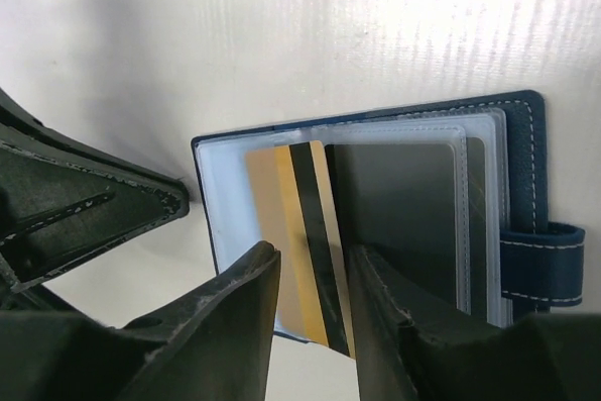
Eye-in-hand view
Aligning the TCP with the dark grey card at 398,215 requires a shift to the right.
